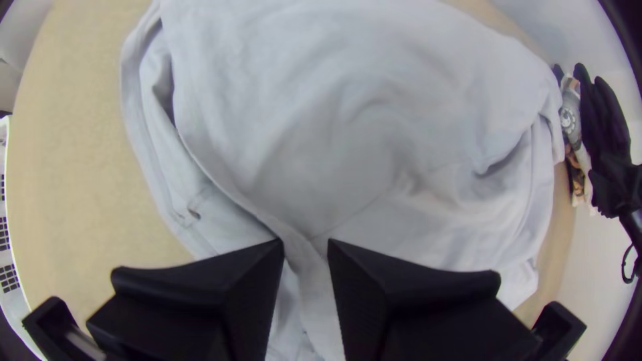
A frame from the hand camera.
> Give me the range from the camera to the spot at (131, 72). Round it. Answer in a sentence.
In camera coordinates, the spot at (131, 72) has a depth of 14 centimeters.
> Quick one: depth of the spot at (220, 247)? Round it. Answer in a sentence.
The distance between the lens and the spot at (220, 247) is 15 centimeters.
> At what distance from the camera does the spot at (433, 87) appear? Round it. Answer in a sentence.
The camera is separated from the spot at (433, 87) by 17 centimeters.
> Between the spot at (369, 70) and the spot at (180, 111), which is at greater depth? Answer in a sentence.
Of the spot at (369, 70) and the spot at (180, 111), the one with the larger depth is the spot at (369, 70).
> How far does the camera sit from the spot at (319, 37)? Round it. Answer in a sentence.
The depth of the spot at (319, 37) is 16 centimeters.
> distance from camera to the spot at (189, 228)? Round it. Answer in a sentence.
The spot at (189, 228) lies at roughly 15 centimeters from the camera.
